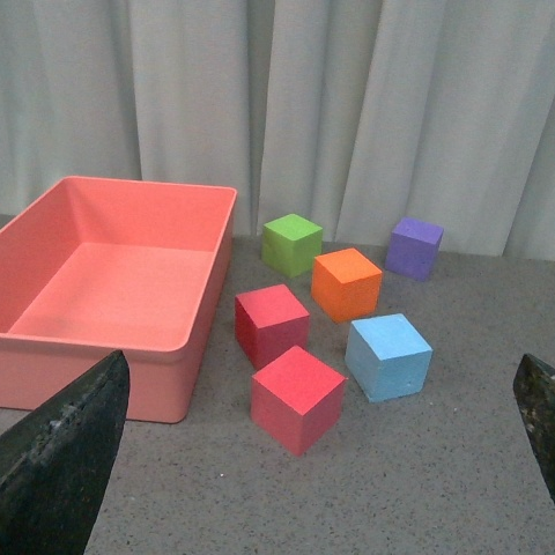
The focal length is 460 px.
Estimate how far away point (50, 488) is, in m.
0.071
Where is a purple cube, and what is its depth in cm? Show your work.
Position in the image: (416, 239)
Endpoints: (405, 274), (421, 221)
Size in pixels = sqrt((421 - 405)**2 + (274 - 221)**2) = 55 px
Real size ~ 7.9 cm
Distance = focal length * real size / size in pixels = 460 * 7.9 / 55 = 66.1 cm
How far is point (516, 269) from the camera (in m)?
0.692
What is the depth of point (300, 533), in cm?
34.5
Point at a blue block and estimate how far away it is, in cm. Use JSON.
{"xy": [387, 355], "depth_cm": 43.0}
